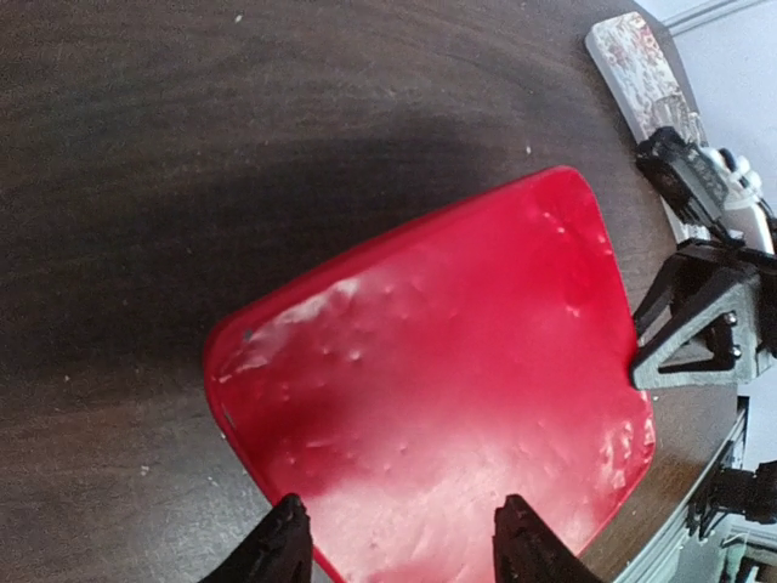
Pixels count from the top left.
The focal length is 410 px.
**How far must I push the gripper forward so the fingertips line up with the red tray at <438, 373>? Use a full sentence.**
Projected onto the approach axis, the distance from the fingertips to the red tray at <438, 373> comes to 5.1 centimeters.

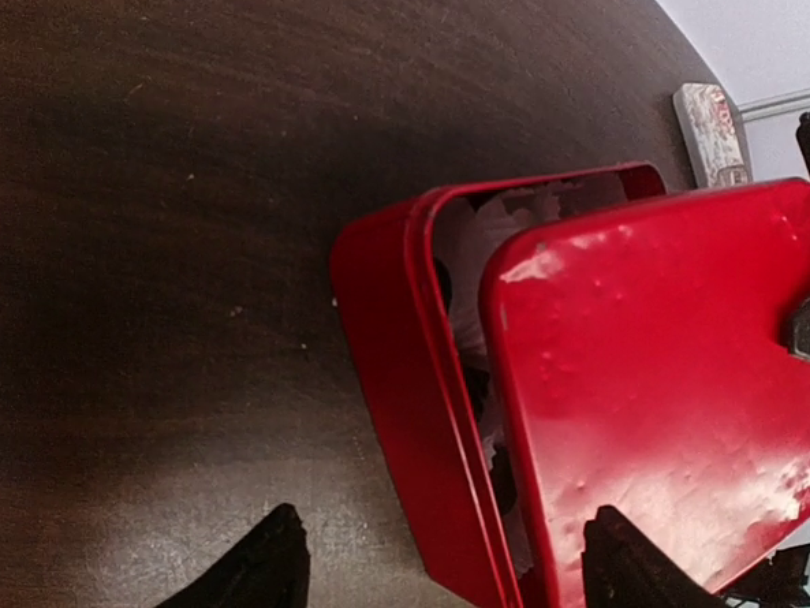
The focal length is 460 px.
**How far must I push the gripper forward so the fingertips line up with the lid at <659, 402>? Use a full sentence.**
Projected onto the approach axis, the distance from the fingertips to the lid at <659, 402> comes to 5.8 centimeters.

